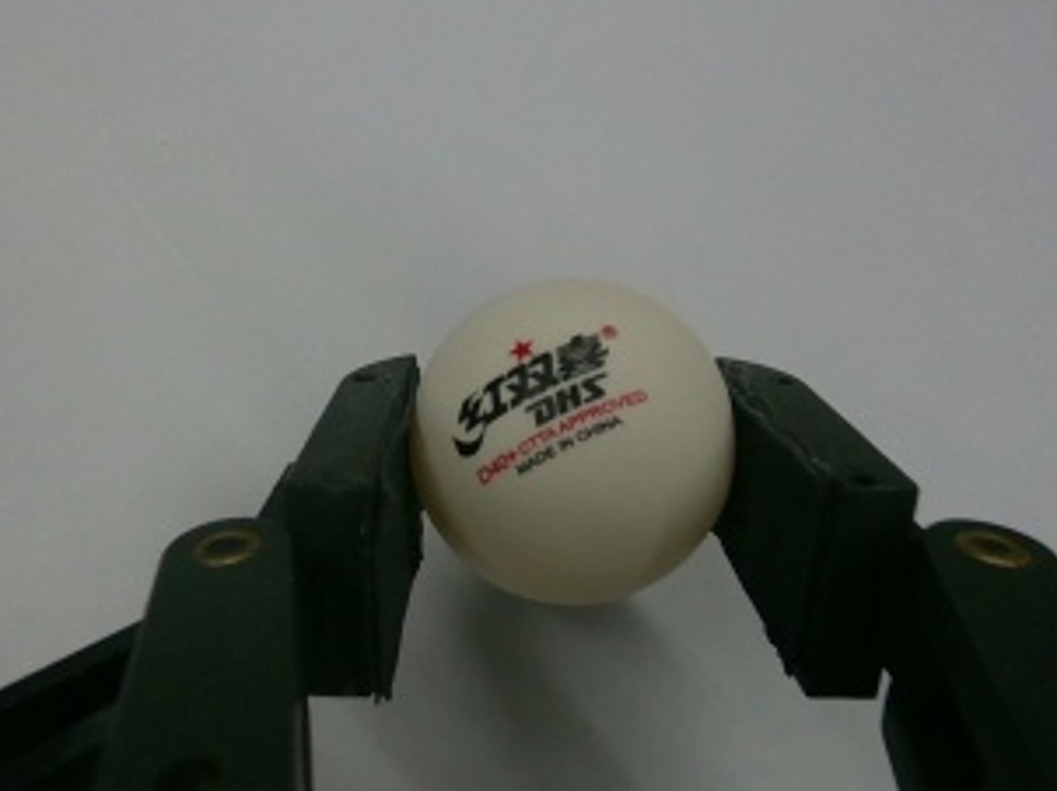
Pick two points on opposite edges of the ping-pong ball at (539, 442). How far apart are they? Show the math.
Actual span ≈ 3.3 cm
Opposite edges: (411, 442), (733, 442)
Span in the image = 733 − 411 = 322 px
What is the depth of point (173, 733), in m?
0.048
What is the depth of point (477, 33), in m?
0.184
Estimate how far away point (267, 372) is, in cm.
13.7
